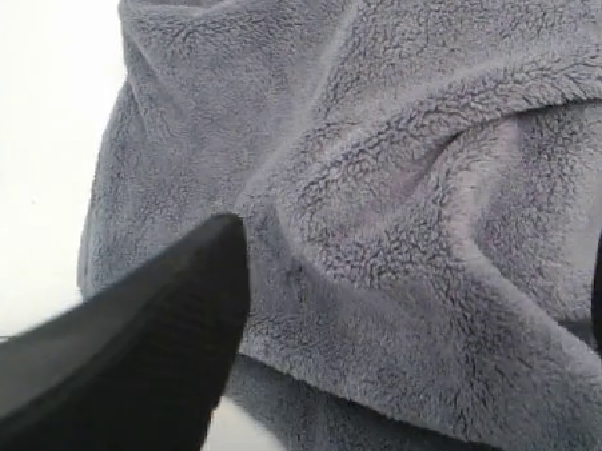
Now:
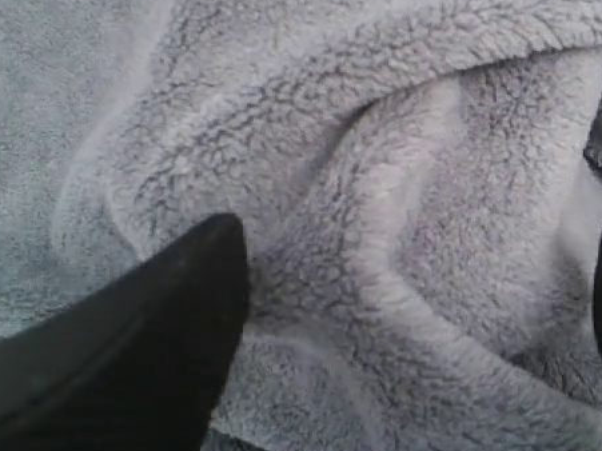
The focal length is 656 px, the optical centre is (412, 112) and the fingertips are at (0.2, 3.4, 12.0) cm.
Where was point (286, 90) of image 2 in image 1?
[403, 122]
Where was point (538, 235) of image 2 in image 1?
[571, 228]
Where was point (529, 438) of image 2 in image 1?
[566, 367]
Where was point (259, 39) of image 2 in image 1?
[385, 94]
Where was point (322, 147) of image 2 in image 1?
[424, 166]
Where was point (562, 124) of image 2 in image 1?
[588, 152]
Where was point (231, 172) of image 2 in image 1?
[365, 179]
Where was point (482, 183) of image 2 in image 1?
[532, 190]
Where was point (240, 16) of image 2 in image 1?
[373, 81]
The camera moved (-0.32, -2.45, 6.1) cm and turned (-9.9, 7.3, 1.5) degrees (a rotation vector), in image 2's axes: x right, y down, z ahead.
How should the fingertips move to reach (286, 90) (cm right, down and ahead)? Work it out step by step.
Match in image 1: (403, 122)
Lens distortion: small
With the camera's turn undone = (403, 122) rotated by (9.9, -7.3, -1.5) degrees = (317, 9)
Shift in y = 9 - 90 = -81 px
Pixels from centre = 9 - 112 = -103 px
Depth = (focal length * move down - pixels from centre * move ahead) / shift = (656 * (-2.45) - (-103) * 6.1) / (-81) = (-1607.2 - (-628.3)) / (-81) = -978.9 / (-81) = 12.1 cm
Right of the camera = (x - centre x) * depth / focal length = (286 - 412) * 12.1 / 656 = -2.3 cm
Down from the camera = (y - centre y) * depth / focal length = (90 - 112) * 12.1 / 656 = -0.4 cm
From the fingertips = (right, down, depth) - fingertips = (-2.3, -0.4, 12.1) - (0.2, 3.4, 12.0) = (-2.5, -3.8, 0.1) cm
Would the fingertips close on that exact spot? no
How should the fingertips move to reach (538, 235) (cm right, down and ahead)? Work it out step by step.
Match in image 1: (571, 228)
Lens distortion: small
With the camera's turn undone = (571, 228) rotated by (9.9, -7.3, -1.5) degrees = (484, 109)
Shift in y = 109 - 235 = -126 px
Pixels from centre = 109 - 112 = -3 px
Depth = (focal length * move down - pixels from centre * move ahead) / shift = (656 * (-2.45) - (-3) * 6.1) / (-126) = (-1607.2 - (-18.3)) / (-126) = -1588.9 / (-126) = 12.6 cm
Right of the camera = (x - centre x) * depth / focal length = (538 - 412) * 12.6 / 656 = 2.4 cm
Down from the camera = (y - centre y) * depth / focal length = (235 - 112) * 12.6 / 656 = 2.4 cm
From the fingertips = (right, down, depth) - fingertips = (2.4, 2.4, 12.6) - (0.2, 3.4, 12.0) = (2.2, -1.0, 0.6) cm
Would the fingertips close on that exact spot? maybe
